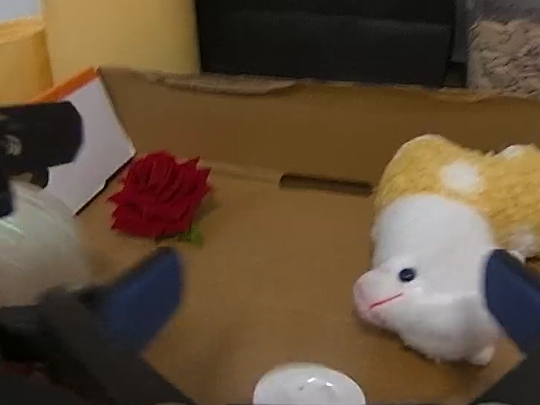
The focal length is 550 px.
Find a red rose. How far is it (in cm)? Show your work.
Position in the image: (162, 192)
Edges: (150, 237), (168, 153)
Apparent size = √((168 − 150)² + (237 − 153)²) = 86 px
Physical size ≈ 4.7 cm
Distance = focal length × physical size ÷ apparent size = 550 × 4.7 ÷ 86 = 30.1 cm
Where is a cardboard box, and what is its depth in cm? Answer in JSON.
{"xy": [294, 155], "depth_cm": 34.3}
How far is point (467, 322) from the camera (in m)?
0.191
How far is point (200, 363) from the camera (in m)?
0.213
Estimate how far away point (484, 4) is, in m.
0.450
